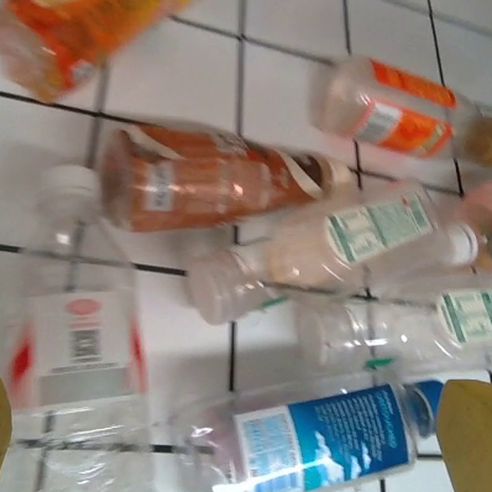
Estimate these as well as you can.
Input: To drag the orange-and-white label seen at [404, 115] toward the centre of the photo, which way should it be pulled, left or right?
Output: left
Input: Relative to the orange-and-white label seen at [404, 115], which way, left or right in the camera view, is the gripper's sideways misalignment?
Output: left
